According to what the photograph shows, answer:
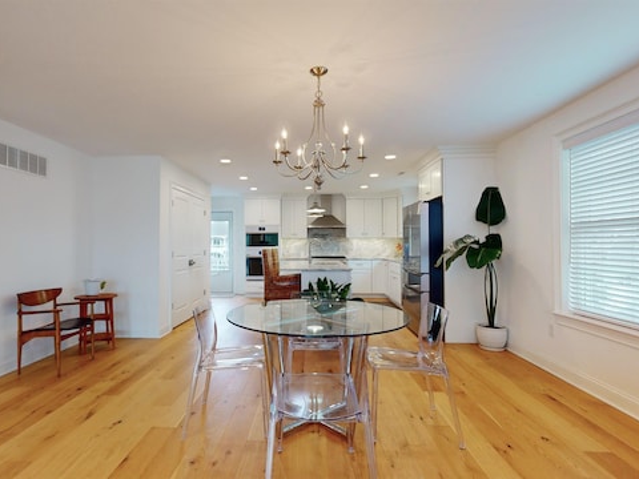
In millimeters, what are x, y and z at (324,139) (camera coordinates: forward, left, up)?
(3819, -34, 1074)

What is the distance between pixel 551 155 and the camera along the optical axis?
11.3ft

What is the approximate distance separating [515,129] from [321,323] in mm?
3036

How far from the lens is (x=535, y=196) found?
368 centimetres

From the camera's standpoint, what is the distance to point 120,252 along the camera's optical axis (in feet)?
14.3

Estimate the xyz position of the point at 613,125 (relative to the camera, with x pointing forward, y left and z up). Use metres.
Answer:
(2.82, -2.14, 0.84)

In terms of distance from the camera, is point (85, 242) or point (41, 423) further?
point (85, 242)

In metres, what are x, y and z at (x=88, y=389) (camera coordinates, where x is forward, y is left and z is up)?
(2.80, 1.92, -1.24)

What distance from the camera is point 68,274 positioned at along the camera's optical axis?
3942 mm

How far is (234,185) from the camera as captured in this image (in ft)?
21.6

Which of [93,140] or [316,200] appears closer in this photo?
[93,140]

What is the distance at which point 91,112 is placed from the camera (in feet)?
9.61

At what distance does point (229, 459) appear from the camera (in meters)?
1.93

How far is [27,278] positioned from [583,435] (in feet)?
15.5

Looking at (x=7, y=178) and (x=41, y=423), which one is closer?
(x=41, y=423)

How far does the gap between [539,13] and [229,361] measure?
8.60ft

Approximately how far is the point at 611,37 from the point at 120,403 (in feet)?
13.0

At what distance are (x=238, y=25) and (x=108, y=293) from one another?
12.0 feet

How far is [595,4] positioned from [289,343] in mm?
2563

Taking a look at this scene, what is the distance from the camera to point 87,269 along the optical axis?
4265 mm

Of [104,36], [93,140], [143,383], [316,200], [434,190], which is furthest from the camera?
[316,200]

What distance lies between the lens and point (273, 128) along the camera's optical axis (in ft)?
11.3

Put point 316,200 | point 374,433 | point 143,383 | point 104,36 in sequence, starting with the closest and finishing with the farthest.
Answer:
point 104,36 < point 374,433 < point 143,383 < point 316,200
